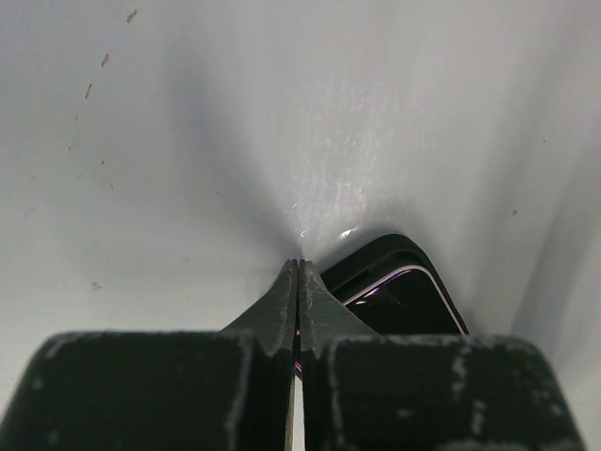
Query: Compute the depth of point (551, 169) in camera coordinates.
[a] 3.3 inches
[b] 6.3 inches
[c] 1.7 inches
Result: b
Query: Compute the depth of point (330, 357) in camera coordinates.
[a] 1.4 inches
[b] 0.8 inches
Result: a
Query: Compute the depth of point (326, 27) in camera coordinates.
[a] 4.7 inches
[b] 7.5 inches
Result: a
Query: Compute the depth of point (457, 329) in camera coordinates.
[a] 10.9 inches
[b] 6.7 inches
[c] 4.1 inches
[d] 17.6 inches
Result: b
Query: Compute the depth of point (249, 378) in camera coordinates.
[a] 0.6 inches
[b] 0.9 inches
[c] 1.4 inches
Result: c
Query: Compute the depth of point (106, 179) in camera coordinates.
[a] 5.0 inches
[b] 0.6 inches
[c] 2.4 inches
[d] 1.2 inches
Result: a
